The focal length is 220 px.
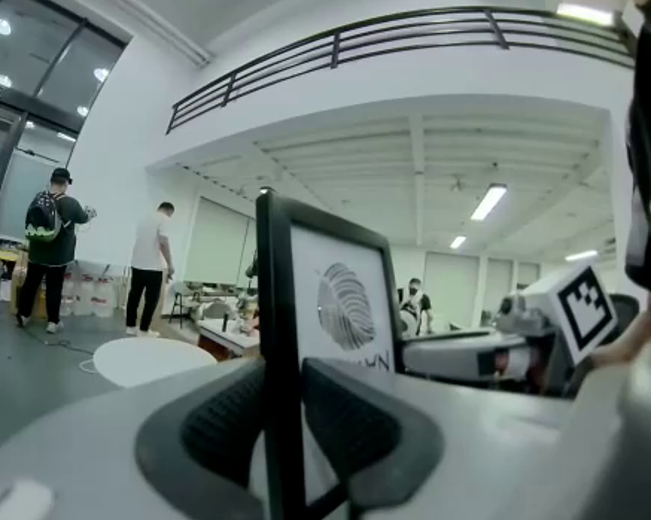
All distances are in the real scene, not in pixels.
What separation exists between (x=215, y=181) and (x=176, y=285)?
221.5 cm

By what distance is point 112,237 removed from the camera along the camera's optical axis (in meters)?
2.486

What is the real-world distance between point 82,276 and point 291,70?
3.617 meters

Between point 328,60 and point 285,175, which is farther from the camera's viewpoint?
point 285,175

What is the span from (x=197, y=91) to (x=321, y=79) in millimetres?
2525

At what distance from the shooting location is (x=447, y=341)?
0.613ft

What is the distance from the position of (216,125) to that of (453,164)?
276.5 cm

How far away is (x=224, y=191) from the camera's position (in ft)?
14.602

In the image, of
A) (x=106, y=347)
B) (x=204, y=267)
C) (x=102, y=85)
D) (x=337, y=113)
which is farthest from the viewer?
(x=204, y=267)

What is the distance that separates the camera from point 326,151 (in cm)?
258.0

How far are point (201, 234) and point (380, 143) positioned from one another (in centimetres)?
378.4

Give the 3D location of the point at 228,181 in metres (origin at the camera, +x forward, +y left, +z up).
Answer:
(3.951, 1.858, 1.557)

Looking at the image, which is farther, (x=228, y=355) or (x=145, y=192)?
(x=145, y=192)

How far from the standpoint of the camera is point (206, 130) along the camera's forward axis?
2.146 m

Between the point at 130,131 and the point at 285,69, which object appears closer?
the point at 285,69

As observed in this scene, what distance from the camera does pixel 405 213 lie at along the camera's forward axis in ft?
14.757

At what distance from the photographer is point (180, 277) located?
3762 millimetres

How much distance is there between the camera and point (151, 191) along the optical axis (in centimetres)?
296.9

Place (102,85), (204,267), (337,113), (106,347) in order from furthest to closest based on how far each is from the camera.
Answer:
(204,267), (102,85), (337,113), (106,347)

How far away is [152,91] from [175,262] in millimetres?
3189

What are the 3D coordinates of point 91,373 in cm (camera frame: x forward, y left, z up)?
(107.7, 175.7, -94.1)

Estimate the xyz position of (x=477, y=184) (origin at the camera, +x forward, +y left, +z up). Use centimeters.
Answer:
(274.1, -206.7, 97.5)

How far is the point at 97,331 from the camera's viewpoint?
5.514ft
